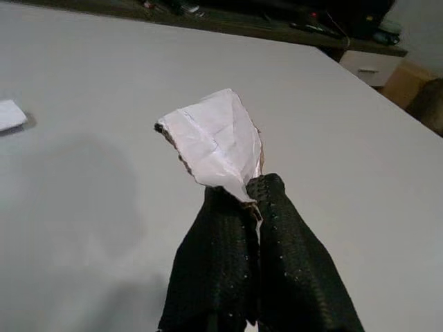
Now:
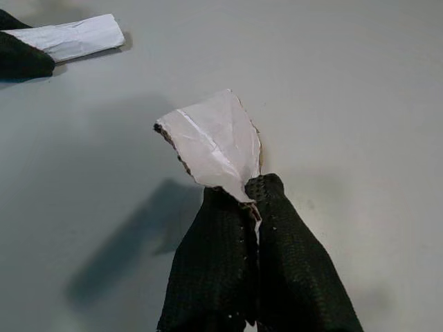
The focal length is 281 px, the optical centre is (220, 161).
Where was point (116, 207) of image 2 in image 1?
[11, 308]
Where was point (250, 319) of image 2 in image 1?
on the gripper
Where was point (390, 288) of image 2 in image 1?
out of view
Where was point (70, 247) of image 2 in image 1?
out of view
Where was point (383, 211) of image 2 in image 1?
hidden
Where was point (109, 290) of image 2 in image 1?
out of view
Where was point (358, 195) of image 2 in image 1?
hidden
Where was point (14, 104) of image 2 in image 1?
out of view
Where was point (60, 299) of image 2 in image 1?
out of view
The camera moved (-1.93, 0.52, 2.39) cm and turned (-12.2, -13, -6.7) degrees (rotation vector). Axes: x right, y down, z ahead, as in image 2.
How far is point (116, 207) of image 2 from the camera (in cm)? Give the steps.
Same point in image 1: (11, 308)
Lens distortion: small
With the camera's turn undone = (11, 308) rotated by (12.2, 13, 6.7) degrees = (98, 209)
Parallax in x = 98 - 116 = -18 px
Pixels from centre = 98 - 220 = -122 px
Depth = (focal length * move right - pixels from centre * move ahead) / parallax = (281 * (-1.93) - (-122) * 2.39) / (-18) = (-542.33 - (-291.58)) / (-18) = -250.75 / (-18) = 13.9 cm
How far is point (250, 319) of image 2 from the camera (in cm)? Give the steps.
Same point in image 1: it moves with the camera, so can't triangulate
Depth ≈ 6.5 cm
